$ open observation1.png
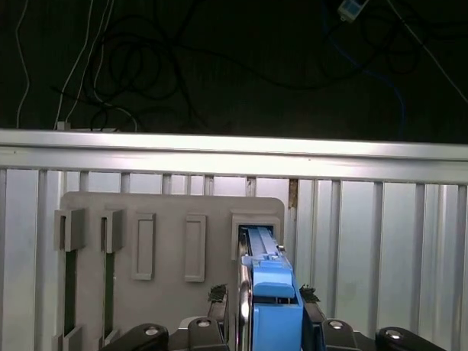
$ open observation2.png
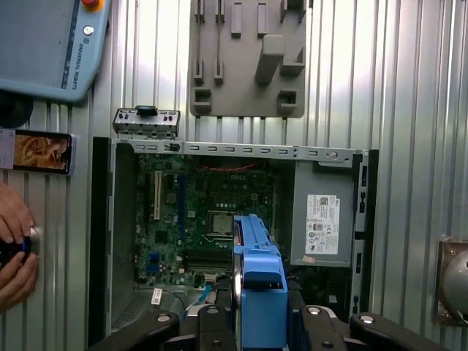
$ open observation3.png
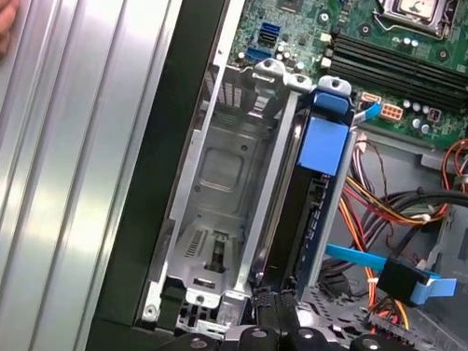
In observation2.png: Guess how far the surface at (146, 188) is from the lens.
Approximately 515 mm
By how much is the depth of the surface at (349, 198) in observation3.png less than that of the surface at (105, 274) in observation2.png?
82 mm
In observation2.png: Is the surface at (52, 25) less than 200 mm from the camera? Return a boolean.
False
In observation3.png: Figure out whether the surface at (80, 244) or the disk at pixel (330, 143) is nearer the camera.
The disk at pixel (330, 143)
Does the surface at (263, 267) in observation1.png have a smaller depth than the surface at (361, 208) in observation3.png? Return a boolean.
True
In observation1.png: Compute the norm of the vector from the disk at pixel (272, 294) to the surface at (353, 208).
Approximately 186 mm
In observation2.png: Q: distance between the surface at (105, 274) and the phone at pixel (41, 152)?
Approximately 297 mm
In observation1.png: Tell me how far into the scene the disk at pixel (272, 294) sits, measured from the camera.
Approximately 127 mm
